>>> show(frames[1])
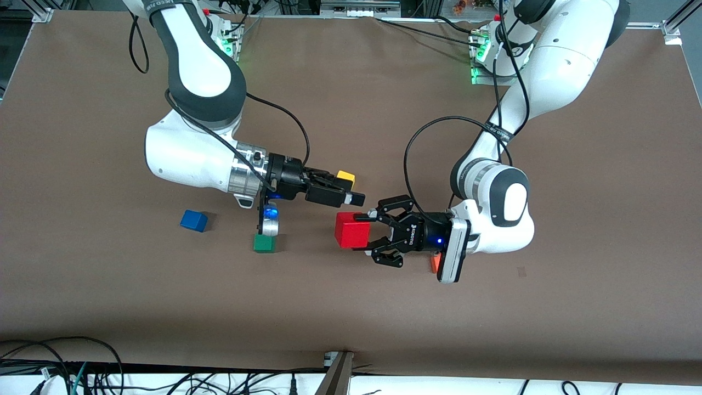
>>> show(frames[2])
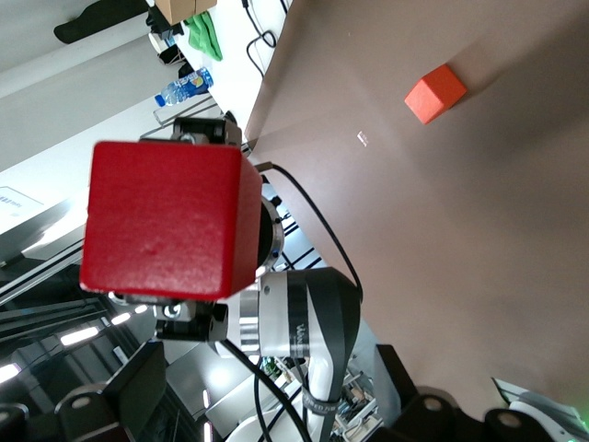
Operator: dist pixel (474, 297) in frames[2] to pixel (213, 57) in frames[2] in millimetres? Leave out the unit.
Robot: 953
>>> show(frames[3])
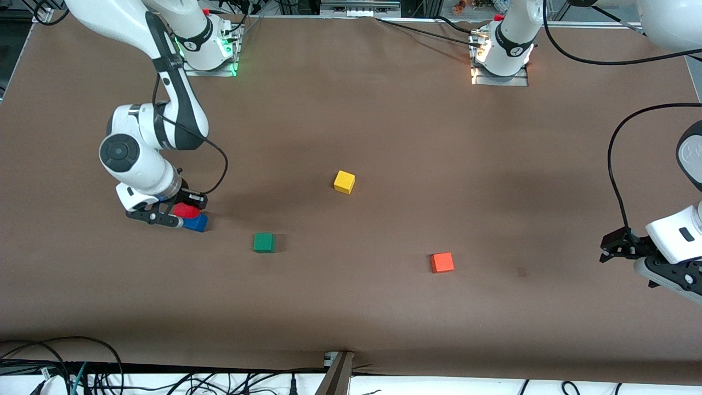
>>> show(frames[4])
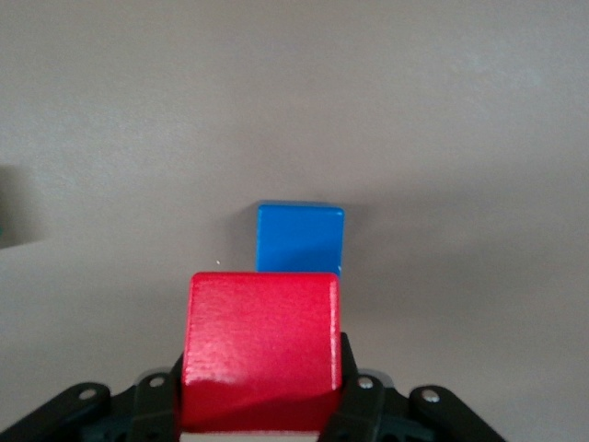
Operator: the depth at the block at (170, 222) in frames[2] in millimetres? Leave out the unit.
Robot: 131
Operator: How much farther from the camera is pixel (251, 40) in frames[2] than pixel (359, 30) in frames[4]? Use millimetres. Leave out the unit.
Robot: 627
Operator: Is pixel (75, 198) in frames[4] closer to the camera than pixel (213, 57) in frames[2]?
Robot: yes
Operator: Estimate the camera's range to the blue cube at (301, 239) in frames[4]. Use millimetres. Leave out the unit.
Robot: 206
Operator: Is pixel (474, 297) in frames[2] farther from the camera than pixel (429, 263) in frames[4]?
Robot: yes
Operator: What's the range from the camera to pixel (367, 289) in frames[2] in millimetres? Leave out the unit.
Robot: 1161
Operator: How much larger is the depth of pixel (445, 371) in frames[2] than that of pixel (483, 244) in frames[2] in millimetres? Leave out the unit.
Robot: 414
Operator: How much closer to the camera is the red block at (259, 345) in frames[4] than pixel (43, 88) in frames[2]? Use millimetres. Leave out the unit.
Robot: 2015
